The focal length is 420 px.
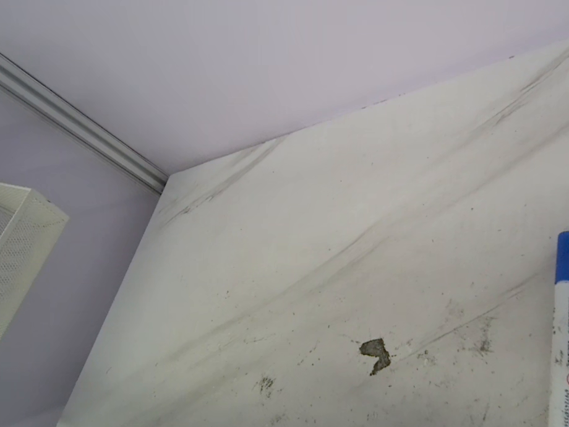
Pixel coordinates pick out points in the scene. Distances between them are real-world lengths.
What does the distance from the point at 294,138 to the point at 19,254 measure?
0.35 m

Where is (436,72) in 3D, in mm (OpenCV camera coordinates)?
(158, -135, 416)

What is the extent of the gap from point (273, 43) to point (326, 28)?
7.0 centimetres

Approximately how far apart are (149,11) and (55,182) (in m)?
0.35

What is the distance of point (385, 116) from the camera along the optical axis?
0.46 meters

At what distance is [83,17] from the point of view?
1.851ft

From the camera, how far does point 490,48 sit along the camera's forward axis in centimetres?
37.4

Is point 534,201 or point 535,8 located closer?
point 534,201

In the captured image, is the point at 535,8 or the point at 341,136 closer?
the point at 535,8

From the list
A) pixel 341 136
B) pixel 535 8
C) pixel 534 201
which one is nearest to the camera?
pixel 534 201

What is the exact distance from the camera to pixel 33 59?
2.219 feet

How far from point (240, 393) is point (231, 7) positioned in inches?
14.41

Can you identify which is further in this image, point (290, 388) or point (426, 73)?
point (426, 73)

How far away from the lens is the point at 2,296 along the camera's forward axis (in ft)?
1.78

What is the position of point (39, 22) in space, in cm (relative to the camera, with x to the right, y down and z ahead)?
(-29.6, -22.0, 60.4)

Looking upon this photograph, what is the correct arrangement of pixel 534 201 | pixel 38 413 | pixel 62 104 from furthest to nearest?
pixel 62 104 → pixel 38 413 → pixel 534 201

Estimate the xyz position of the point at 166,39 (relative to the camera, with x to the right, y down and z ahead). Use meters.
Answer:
(-0.132, -0.190, 0.540)

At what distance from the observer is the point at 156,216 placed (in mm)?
761

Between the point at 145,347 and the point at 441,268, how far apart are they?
1.364ft

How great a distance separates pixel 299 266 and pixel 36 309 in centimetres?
46.7

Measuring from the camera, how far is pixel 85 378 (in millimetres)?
649

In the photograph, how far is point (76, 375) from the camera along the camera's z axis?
712 millimetres

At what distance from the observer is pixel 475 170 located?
1.104 ft
